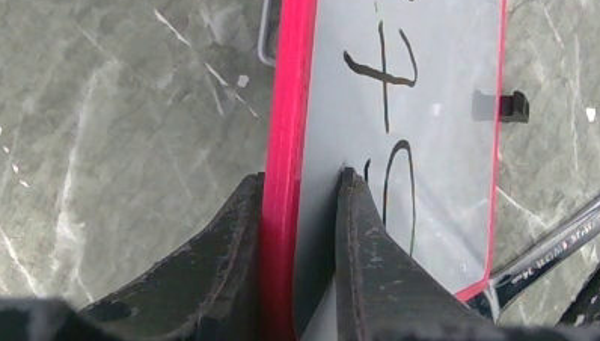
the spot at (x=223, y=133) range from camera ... 365 mm.
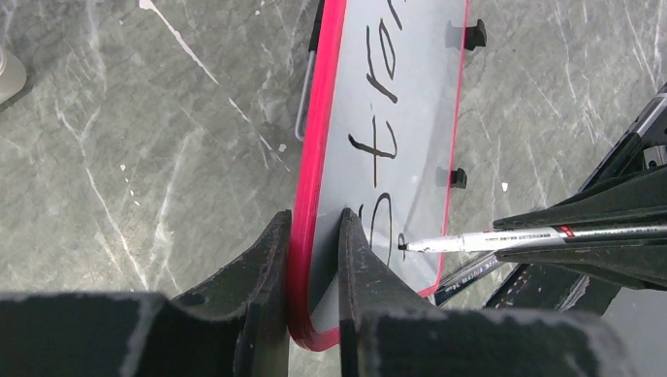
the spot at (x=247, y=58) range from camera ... 359 mm.
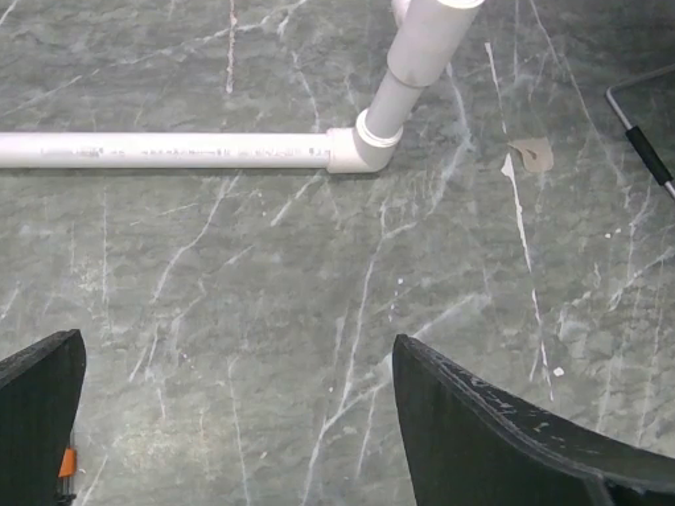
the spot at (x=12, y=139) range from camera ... 380 mm.
